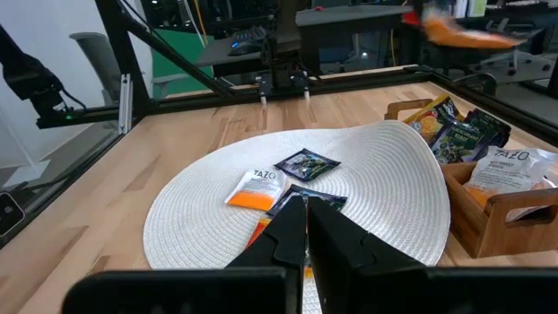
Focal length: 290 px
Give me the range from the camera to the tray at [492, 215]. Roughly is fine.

23 centimetres

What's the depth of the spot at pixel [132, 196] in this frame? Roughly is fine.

42 centimetres

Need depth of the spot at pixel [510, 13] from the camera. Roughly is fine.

273 centimetres

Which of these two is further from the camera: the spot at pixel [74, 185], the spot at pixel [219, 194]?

the spot at pixel [74, 185]

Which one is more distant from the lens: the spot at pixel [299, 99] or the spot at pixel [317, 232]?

the spot at pixel [299, 99]

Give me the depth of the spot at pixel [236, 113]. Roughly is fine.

68 centimetres

